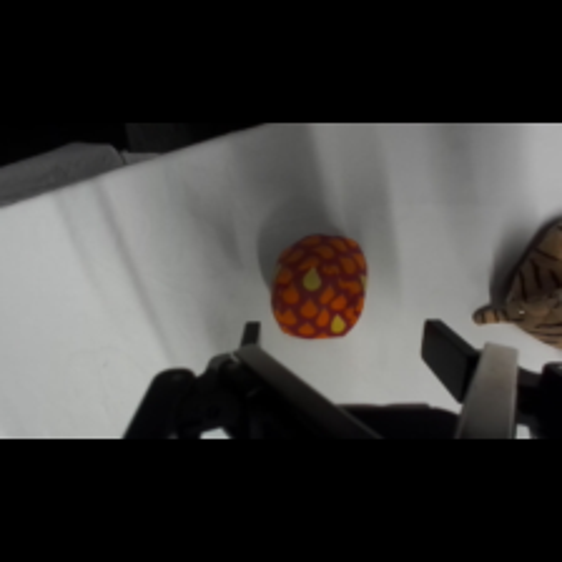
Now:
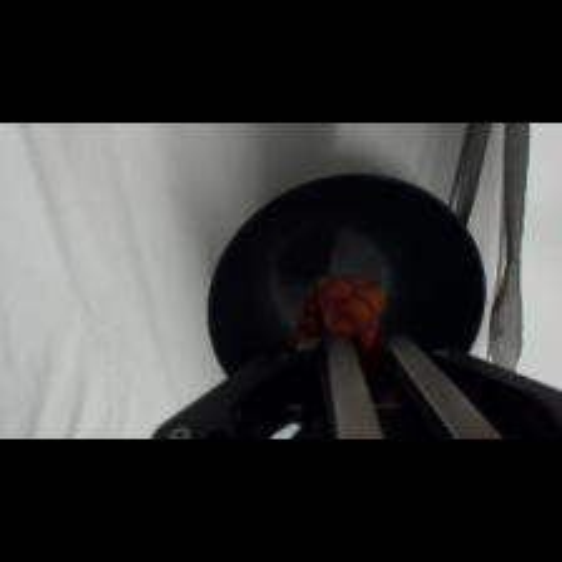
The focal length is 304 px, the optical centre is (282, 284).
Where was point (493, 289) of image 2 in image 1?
out of view
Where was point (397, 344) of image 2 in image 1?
on the gripper
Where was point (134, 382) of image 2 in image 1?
out of view
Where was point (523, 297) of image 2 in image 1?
out of view
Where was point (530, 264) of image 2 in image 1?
out of view
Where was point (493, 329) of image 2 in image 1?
out of view
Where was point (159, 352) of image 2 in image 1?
out of view
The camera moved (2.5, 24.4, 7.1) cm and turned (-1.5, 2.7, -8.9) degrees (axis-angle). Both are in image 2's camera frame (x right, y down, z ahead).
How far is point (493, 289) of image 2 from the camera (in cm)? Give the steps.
Same point in image 1: out of view, so can't triangulate
Depth ≈ 25.2 cm
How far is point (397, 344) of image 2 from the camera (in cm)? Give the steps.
Same point in image 1: it moves with the camera, so can't triangulate
Depth ≈ 10.7 cm
